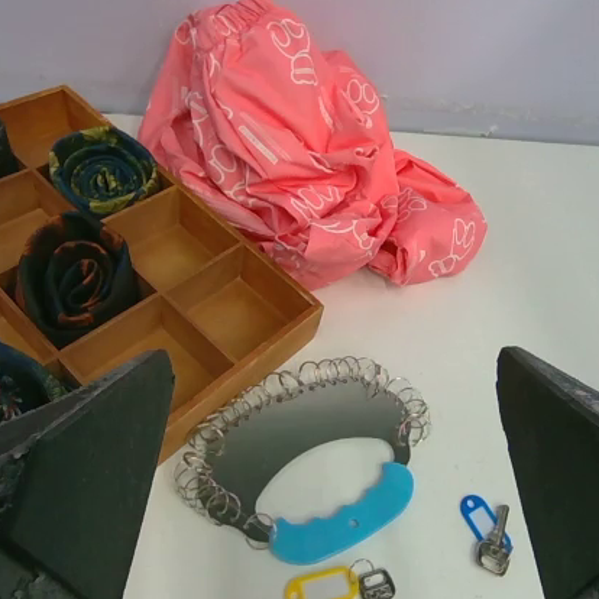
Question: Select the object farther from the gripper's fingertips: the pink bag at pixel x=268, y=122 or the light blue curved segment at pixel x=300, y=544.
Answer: pink bag

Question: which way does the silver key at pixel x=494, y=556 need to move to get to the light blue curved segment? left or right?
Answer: left

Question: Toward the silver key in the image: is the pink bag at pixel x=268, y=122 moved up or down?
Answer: down

